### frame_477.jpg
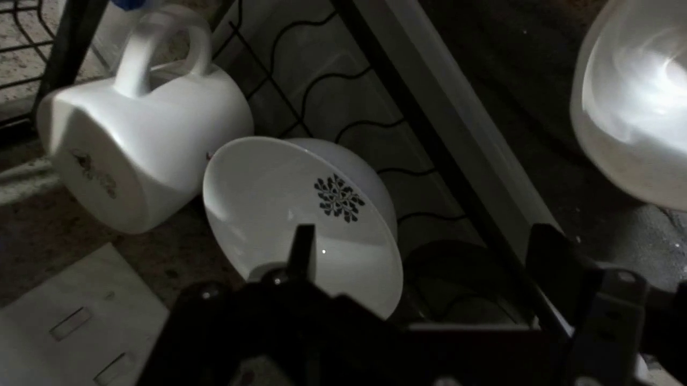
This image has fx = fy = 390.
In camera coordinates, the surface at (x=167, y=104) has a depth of 236mm.
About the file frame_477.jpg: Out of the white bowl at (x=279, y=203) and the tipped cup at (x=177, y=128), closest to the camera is the tipped cup.
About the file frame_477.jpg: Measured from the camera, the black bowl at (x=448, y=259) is 277mm away.
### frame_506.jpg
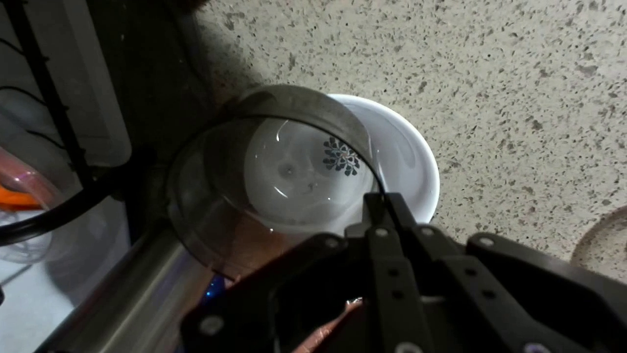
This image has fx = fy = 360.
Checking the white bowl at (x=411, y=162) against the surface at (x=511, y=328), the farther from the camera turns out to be the white bowl at (x=411, y=162).
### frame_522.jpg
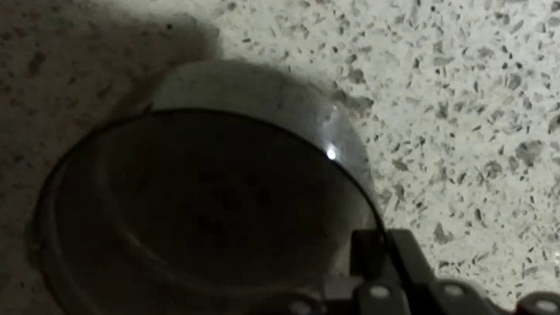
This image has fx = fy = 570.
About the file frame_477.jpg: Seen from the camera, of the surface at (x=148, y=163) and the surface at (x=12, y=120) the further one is the surface at (x=12, y=120).
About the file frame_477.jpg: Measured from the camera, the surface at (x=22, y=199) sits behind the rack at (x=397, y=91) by 87mm.
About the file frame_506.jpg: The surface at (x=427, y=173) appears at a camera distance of 259mm.
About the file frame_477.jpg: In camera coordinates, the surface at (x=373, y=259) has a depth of 290mm.
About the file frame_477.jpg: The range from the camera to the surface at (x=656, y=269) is 262mm.
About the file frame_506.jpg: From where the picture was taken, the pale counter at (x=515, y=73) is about 272mm away.
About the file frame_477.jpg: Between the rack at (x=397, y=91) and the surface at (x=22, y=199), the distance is 290mm.
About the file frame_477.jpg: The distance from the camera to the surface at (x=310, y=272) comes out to 136mm.
